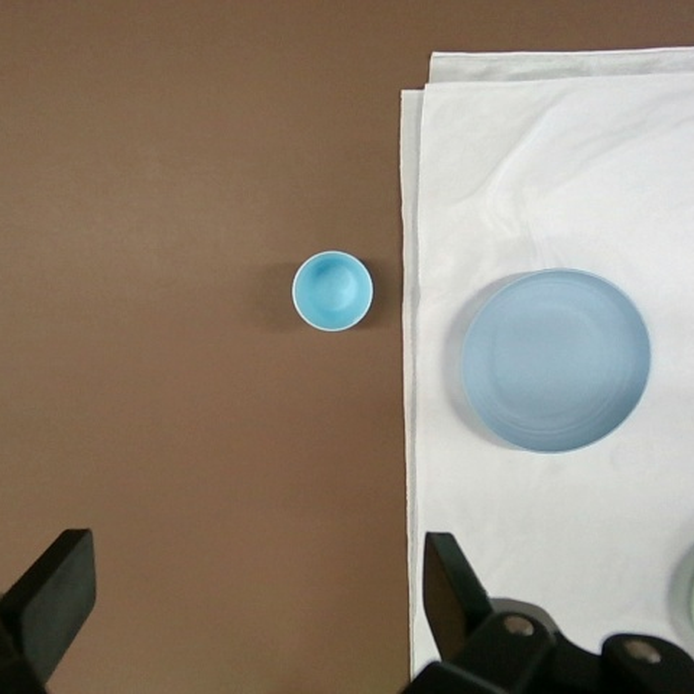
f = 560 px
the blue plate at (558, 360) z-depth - 60.4 cm.
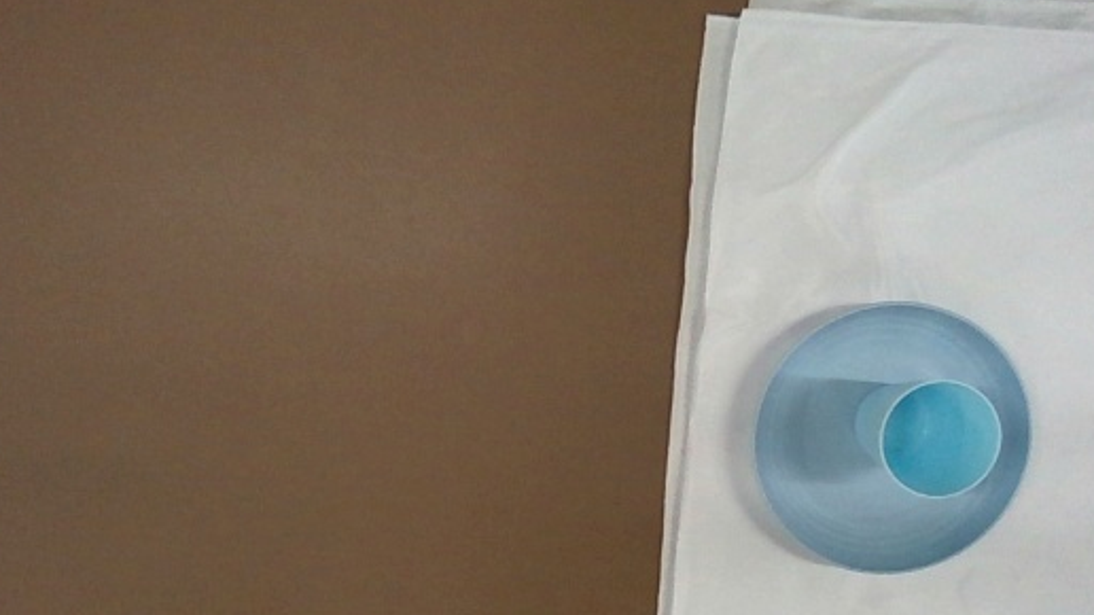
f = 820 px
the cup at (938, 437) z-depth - 56.5 cm.
